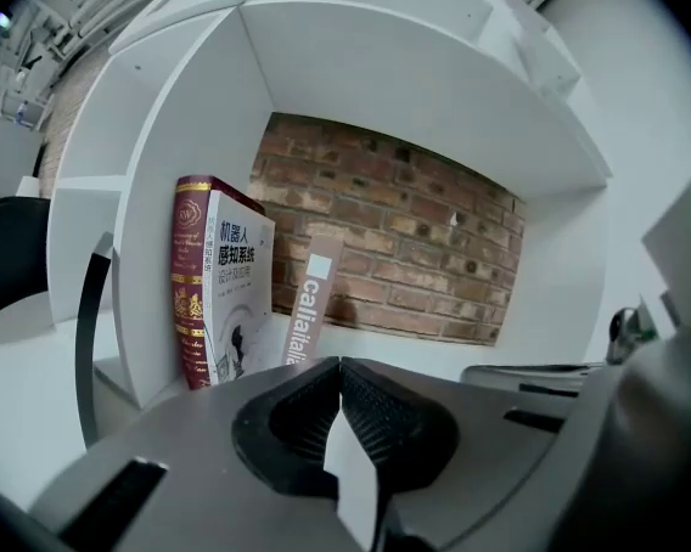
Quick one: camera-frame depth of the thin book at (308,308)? Roughly 0.171 m
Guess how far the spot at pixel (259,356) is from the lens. Roughly 0.289 m
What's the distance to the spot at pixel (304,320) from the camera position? Roughly 0.172 m
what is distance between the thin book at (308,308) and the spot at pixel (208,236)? Roughly 0.117 m
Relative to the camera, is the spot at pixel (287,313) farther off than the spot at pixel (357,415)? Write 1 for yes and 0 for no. 1
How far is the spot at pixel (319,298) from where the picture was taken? Roughly 0.170 m
